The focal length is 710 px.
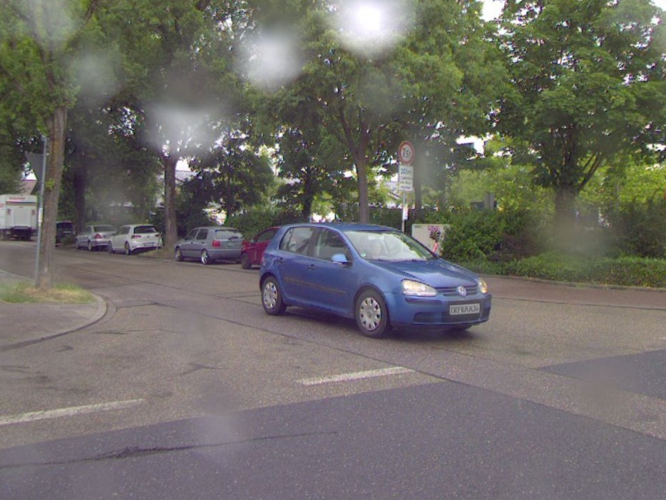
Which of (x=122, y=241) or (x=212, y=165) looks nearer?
(x=122, y=241)

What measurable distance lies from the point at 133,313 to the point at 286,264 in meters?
2.53

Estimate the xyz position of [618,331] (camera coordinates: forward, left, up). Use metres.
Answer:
(10.11, -3.80, -1.04)

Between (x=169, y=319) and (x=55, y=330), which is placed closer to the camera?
(x=55, y=330)

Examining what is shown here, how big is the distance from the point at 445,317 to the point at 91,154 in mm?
39183

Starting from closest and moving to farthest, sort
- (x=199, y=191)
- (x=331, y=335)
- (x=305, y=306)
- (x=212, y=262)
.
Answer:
1. (x=331, y=335)
2. (x=305, y=306)
3. (x=212, y=262)
4. (x=199, y=191)

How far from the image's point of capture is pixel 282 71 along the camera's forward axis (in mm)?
17797

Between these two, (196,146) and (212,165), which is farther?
(212,165)

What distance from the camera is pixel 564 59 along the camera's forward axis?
19.9 metres

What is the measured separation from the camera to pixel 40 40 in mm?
12465

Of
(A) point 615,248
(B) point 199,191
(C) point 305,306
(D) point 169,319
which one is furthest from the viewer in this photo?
(B) point 199,191

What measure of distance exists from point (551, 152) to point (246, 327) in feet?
44.5

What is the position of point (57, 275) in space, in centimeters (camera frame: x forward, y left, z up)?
(1514, 609, -56)

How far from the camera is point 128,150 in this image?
4133 cm

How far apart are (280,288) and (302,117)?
28.2 feet

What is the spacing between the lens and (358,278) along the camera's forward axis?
9683 millimetres

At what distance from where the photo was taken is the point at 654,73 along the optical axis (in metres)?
20.6

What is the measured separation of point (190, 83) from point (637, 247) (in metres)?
17.6

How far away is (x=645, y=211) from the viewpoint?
2108 centimetres

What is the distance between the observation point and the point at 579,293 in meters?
16.2

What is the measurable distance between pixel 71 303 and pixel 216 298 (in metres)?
2.59

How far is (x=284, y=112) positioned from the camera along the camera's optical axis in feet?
59.8

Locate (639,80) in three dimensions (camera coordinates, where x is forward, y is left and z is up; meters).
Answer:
(18.73, -7.68, 4.14)
